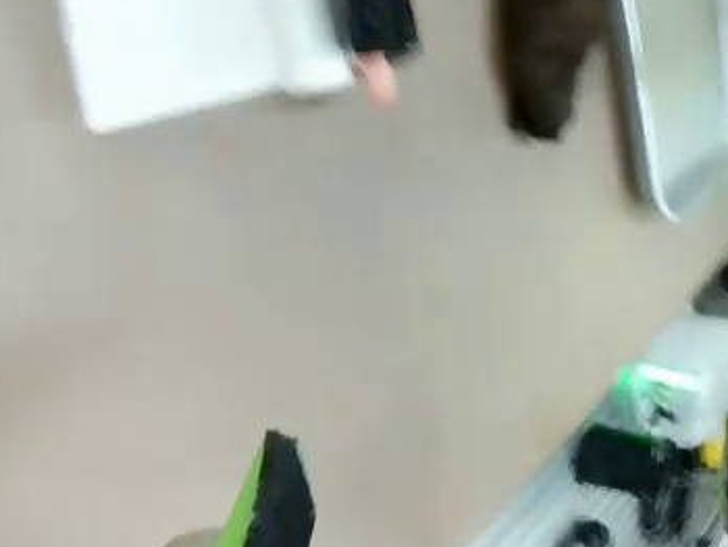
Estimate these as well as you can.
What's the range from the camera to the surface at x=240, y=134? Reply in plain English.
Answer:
The depth is 353 millimeters.
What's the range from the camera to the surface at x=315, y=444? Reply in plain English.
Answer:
The depth is 400 millimeters.
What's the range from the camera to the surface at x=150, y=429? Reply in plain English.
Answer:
The depth is 333 millimeters.
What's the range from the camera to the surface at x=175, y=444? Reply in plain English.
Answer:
The depth is 342 millimeters.
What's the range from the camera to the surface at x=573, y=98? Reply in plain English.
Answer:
The depth is 502 millimeters.
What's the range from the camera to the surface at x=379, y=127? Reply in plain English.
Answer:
The depth is 415 millimeters.
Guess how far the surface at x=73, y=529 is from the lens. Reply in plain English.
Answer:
Approximately 307 millimeters.
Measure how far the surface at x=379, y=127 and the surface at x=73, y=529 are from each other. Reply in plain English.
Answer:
I'd say 262 millimeters.
